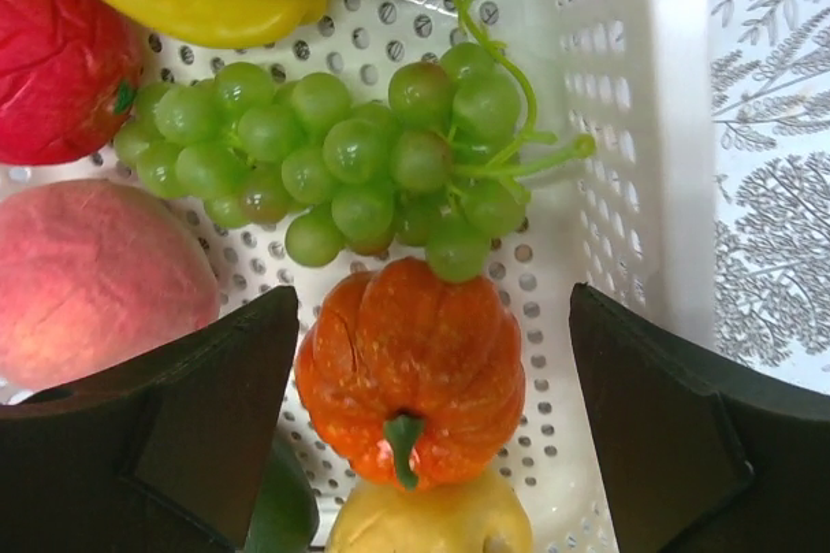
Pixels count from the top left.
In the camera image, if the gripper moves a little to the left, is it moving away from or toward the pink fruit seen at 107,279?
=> toward
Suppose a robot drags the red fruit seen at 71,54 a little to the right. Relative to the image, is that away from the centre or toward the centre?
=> toward the centre
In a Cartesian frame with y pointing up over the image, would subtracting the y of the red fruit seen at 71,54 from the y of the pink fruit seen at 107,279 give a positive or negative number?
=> negative
